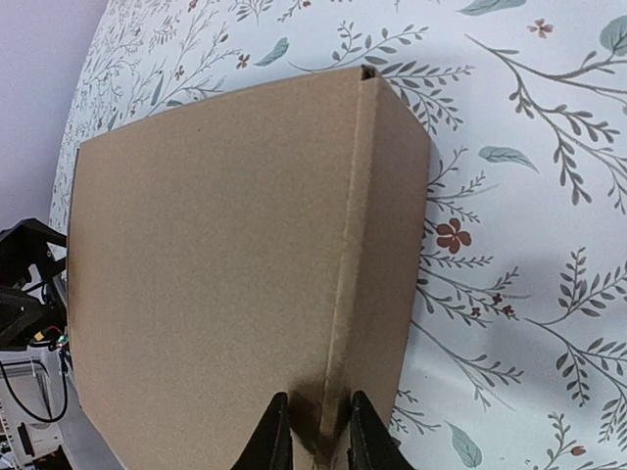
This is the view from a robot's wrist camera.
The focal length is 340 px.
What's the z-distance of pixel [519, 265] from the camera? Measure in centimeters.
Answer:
Relative to the camera, pixel [519, 265] sits at a depth of 11.1 centimetres.
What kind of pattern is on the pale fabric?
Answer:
It has a botanical print of leafy sprigs, single leaves and small reddish flowers.
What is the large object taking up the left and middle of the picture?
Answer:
It is a brown cardboard box.
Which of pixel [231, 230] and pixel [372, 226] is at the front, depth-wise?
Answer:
Of the two, pixel [231, 230] and pixel [372, 226], the one nearest the camera is pixel [372, 226].
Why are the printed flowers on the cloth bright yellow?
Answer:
They aren't yellow; they're reddish-brown.
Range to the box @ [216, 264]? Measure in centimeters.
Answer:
The camera sees the box @ [216, 264] at a depth of 11.2 centimetres.
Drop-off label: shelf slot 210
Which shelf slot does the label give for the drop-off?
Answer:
Slot 210.
